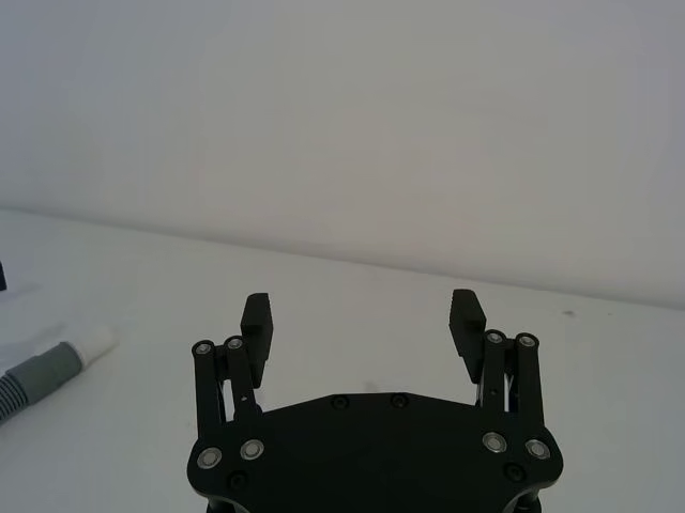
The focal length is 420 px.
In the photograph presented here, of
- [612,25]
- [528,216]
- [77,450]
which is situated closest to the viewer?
[77,450]

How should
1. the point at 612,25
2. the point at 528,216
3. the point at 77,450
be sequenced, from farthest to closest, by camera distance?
the point at 528,216 > the point at 612,25 > the point at 77,450

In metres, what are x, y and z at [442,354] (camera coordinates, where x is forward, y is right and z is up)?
(0.355, 0.083, -0.083)

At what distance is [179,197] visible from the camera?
50.9 centimetres

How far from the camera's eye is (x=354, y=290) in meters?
0.42

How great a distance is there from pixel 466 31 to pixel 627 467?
35.6 centimetres

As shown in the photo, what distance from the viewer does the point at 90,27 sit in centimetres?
43.0

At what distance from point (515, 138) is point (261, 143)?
0.842 feet

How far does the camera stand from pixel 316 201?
47.2 centimetres

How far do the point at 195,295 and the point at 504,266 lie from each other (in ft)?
1.07

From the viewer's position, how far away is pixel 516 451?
10.3cm

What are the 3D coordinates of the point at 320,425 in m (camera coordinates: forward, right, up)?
(0.109, -0.006, -0.044)

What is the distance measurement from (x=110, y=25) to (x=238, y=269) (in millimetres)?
282

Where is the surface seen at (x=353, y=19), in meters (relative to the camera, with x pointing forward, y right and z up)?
(0.376, 0.008, 0.214)

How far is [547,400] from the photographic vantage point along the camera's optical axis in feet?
1.04

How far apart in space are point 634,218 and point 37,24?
0.64 metres

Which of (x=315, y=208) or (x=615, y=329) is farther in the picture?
(x=315, y=208)

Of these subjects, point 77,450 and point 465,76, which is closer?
point 77,450

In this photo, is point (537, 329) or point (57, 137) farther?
point (57, 137)

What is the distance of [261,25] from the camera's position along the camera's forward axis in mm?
395

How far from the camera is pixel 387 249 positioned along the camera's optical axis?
19.02 inches

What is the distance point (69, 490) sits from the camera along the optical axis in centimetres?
24.9

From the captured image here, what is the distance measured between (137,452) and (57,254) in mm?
289
